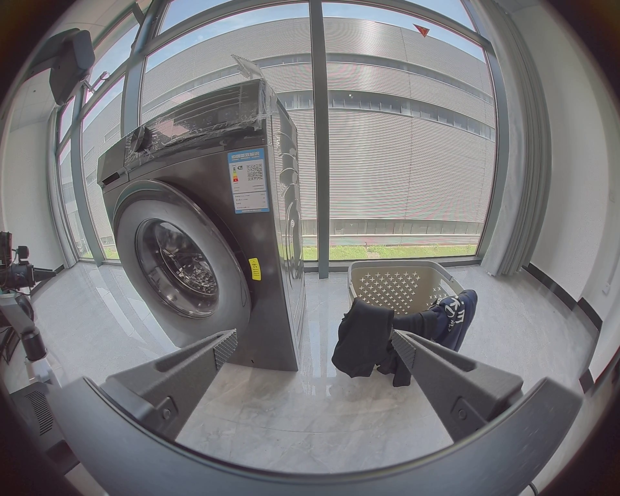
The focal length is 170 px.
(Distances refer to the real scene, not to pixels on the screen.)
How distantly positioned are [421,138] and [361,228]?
0.745 m

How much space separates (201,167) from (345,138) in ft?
3.013

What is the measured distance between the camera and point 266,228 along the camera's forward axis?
0.998 ft

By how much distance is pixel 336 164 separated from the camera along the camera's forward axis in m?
0.968

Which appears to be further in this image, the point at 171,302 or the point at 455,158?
the point at 455,158

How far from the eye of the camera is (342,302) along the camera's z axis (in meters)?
0.908

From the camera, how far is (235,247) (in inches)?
12.36

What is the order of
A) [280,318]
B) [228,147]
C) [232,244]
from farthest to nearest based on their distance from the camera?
[280,318] > [232,244] > [228,147]

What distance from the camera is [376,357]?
1.336 ft

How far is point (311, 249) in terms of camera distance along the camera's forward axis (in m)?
1.196

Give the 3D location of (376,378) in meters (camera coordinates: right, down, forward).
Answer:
(0.245, 0.487, 0.504)

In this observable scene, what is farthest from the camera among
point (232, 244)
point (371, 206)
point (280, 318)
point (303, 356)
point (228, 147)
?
point (371, 206)

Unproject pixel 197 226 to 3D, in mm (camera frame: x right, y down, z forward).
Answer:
(-206, -40, 270)

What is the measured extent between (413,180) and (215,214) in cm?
118.1

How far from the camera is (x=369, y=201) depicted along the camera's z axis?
1059 mm

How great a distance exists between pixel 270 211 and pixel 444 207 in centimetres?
134.1

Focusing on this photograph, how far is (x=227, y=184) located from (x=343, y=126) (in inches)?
36.30

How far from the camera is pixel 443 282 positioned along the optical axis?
52.3 cm

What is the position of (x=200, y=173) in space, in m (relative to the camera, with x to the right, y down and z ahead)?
(-0.203, -0.139, 0.261)

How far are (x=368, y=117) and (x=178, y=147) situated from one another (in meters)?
1.040

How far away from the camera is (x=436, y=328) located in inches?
14.91

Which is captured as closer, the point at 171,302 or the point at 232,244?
the point at 232,244
